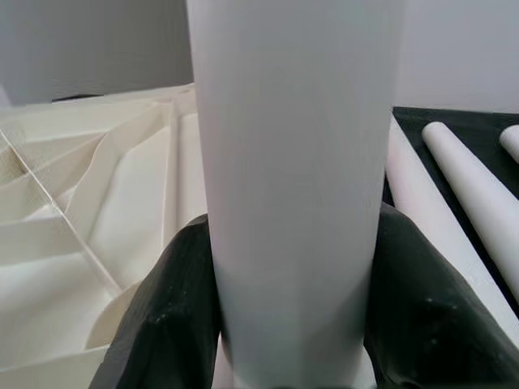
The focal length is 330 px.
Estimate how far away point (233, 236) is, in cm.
6.1
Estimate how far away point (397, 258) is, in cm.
6.1
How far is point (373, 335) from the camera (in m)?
0.066
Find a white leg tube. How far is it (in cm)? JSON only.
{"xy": [294, 74], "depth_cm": 5.2}
